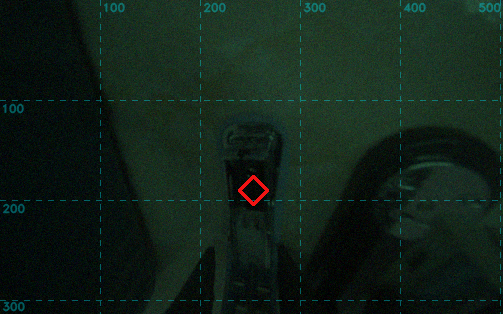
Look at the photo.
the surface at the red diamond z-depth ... 65mm
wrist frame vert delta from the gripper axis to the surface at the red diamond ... up 48mm
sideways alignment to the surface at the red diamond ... right 4mm
